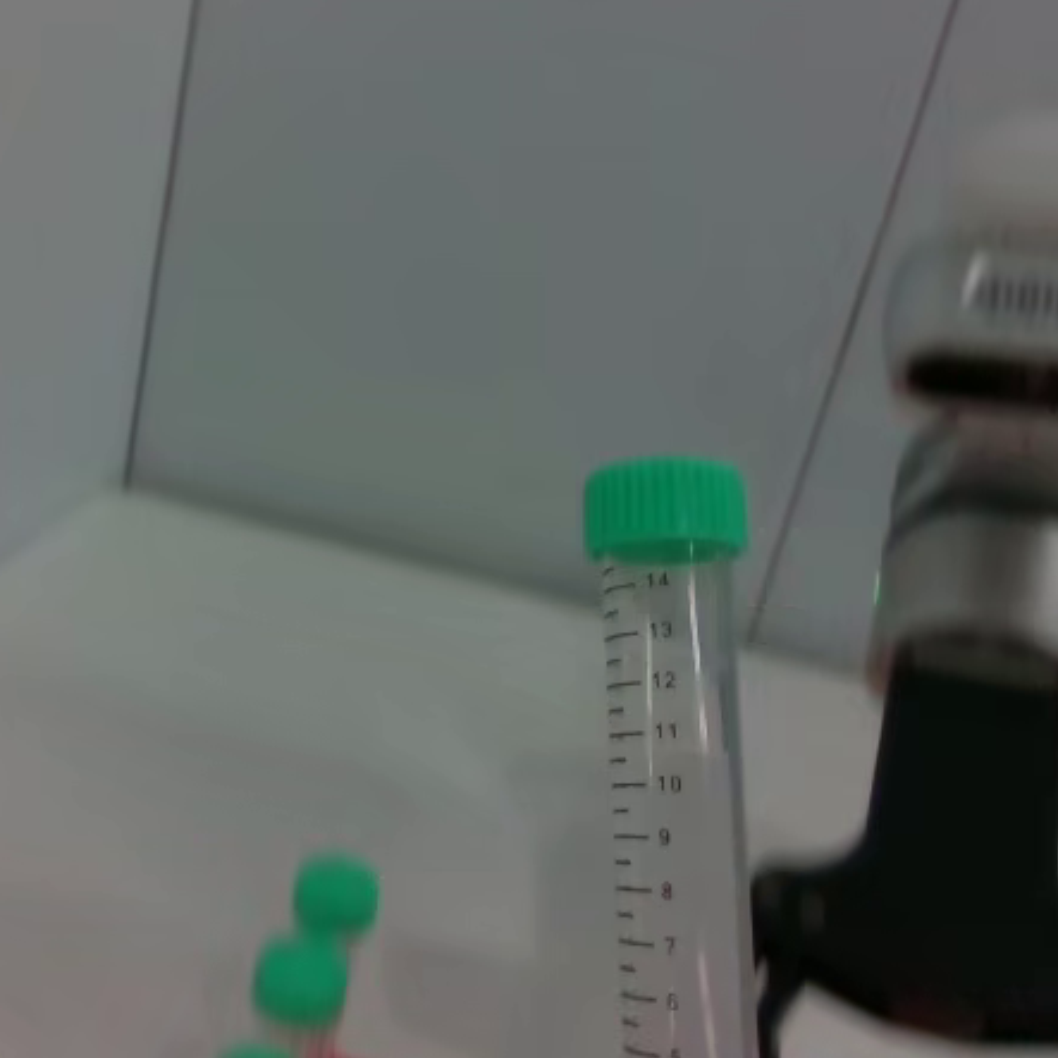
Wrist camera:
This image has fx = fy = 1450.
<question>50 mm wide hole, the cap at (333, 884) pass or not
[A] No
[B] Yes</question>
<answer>B</answer>
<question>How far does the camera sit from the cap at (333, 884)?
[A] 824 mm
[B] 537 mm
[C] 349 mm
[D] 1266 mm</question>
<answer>C</answer>
